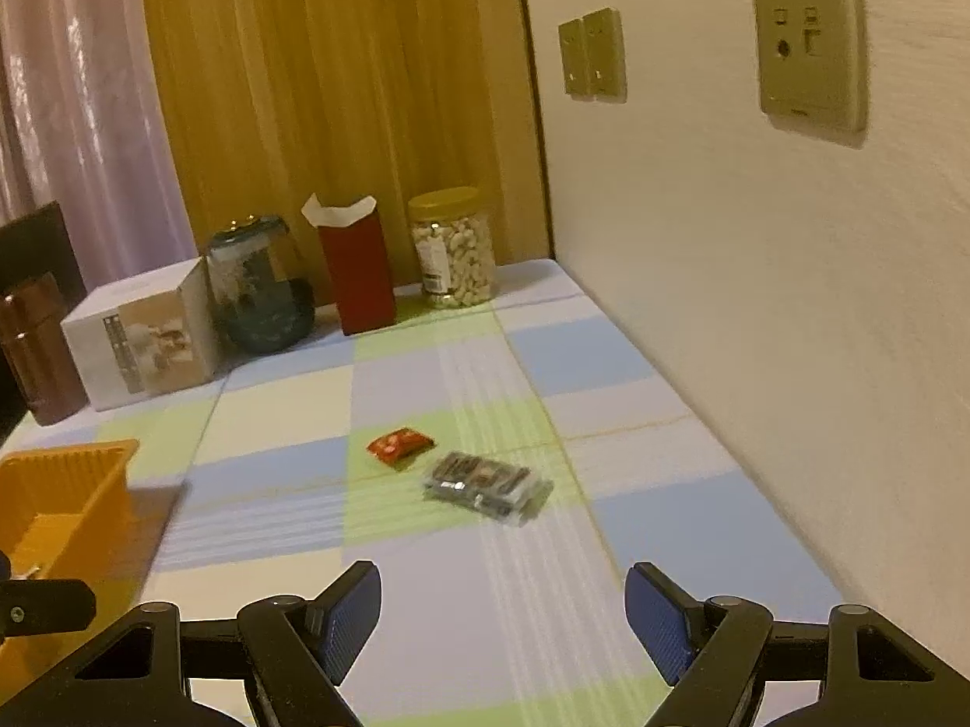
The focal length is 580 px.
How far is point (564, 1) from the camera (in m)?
0.508
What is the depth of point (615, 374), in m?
0.543
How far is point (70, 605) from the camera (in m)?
0.157
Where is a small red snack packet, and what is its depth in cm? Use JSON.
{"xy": [400, 446], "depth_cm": 46.9}
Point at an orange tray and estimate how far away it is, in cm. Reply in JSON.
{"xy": [61, 472], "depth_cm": 45.3}
